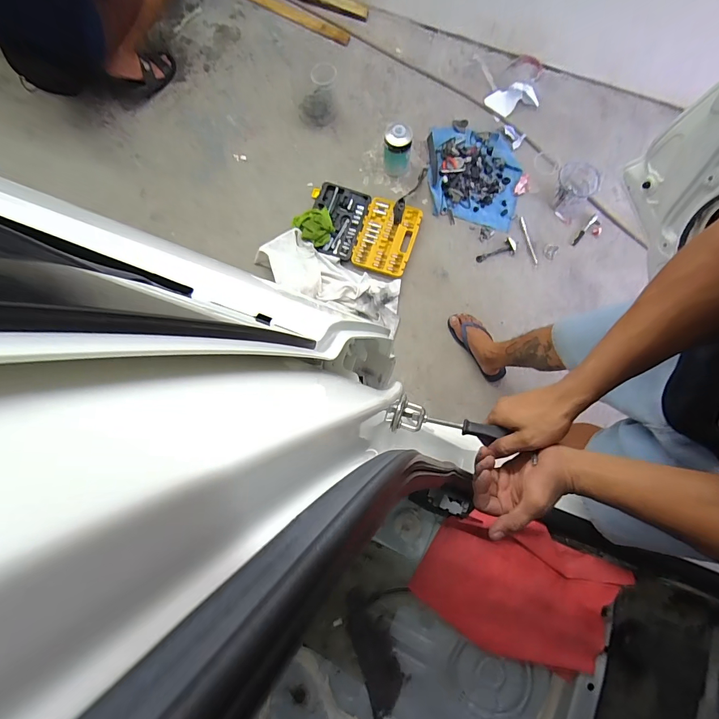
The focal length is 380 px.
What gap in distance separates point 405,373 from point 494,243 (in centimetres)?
60.2

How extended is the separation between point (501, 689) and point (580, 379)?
0.780 metres

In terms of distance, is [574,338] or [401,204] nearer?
[574,338]

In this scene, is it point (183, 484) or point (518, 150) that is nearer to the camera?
point (183, 484)

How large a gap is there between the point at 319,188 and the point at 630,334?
53.53 inches

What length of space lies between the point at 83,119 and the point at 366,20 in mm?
1271

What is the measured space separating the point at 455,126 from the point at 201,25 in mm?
1231

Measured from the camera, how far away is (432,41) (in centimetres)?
167.5

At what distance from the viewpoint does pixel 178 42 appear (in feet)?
5.757

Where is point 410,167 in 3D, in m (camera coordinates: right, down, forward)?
(0.206, -0.748, 1.519)

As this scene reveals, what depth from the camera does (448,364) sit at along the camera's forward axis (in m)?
1.323

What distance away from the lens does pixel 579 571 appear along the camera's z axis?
82.7 cm

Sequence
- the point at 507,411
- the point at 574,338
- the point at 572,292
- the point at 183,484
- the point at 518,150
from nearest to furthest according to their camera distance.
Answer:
the point at 183,484 < the point at 507,411 < the point at 574,338 < the point at 572,292 < the point at 518,150

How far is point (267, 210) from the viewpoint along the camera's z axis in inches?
60.06

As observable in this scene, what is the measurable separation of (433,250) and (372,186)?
363mm

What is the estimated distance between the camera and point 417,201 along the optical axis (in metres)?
1.472

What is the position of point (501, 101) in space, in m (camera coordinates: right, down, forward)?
(0.576, -1.034, 1.560)

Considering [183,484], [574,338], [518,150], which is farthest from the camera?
[518,150]

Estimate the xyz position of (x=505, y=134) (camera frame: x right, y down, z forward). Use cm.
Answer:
(58.0, -87.8, 151.3)

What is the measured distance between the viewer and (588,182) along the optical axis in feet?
4.593

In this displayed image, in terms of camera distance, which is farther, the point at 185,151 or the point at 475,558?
the point at 185,151

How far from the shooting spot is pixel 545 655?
74.1 cm

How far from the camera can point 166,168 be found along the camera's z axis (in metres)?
1.591
